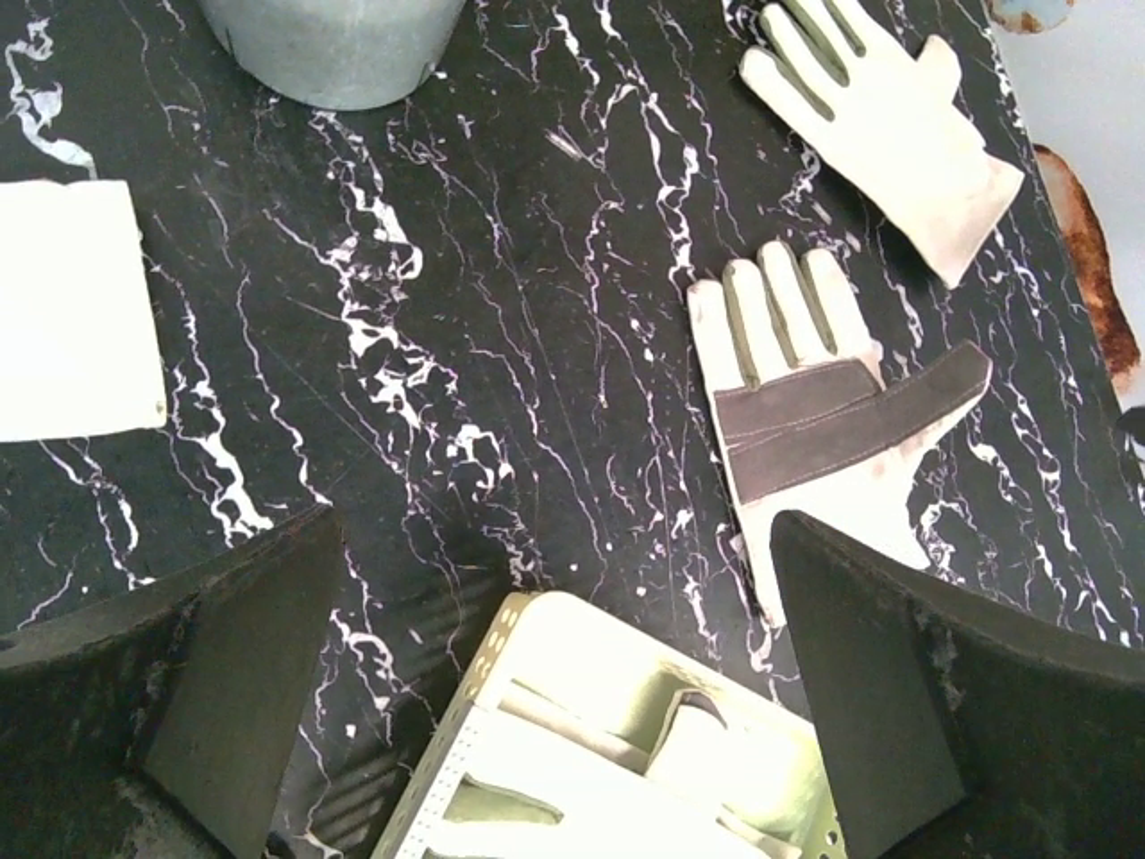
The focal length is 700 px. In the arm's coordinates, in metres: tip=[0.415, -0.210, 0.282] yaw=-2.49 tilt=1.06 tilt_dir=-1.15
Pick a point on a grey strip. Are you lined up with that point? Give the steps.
Grey strip: at (816, 448)
Where the gripper would land if lowered vertically: (381, 530)
Gap right in the image ≈ 0.279 m
Gap up in the image ≈ 0.058 m
Image right, in the arm's axes = (cos(yaw), sin(yaw)) = (cos(-2.49), sin(-2.49)) = (-0.795, -0.606)
Image up, in the arm's axes = (-sin(yaw), cos(yaw)) = (0.606, -0.795)
Move = gap right × image right + gap up × image up = 0.279 × (-0.795, -0.606) + 0.058 × (0.606, -0.795) = (-0.187, -0.215) m
New position = tip + move = (0.415, -0.210) + (-0.187, -0.215) = (0.228, -0.425) m
Distance to move = √((-0.187)² + (-0.215)²) = 0.285 m
Lined up (within 0.02 m)? 0.285 ≥ 0.02, so no
